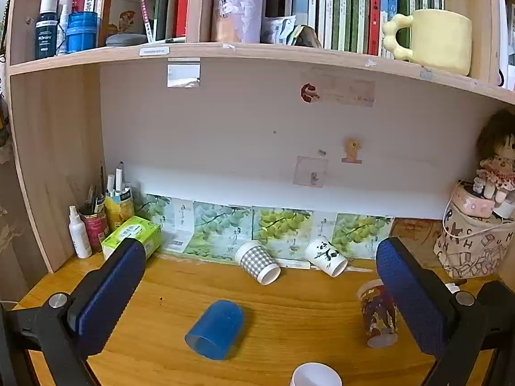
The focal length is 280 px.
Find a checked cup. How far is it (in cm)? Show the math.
Location: (257, 261)
Opposite edges: (241, 245), (275, 280)
Size in pixels = √((275 − 241)² + (280 − 245)²) = 49 px
Physical size ≈ 10.3 cm
Distance from the camera = focal length × physical size ÷ size in pixels = 280 × 10.3 ÷ 49 = 58.9 cm
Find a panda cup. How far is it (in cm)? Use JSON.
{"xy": [326, 256], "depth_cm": 56.9}
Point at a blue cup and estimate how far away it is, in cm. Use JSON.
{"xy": [216, 329], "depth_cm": 36.4}
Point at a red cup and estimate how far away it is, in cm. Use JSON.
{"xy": [377, 315], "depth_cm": 39.7}
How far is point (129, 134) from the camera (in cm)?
65.2
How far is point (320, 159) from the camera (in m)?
0.620
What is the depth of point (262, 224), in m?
0.685
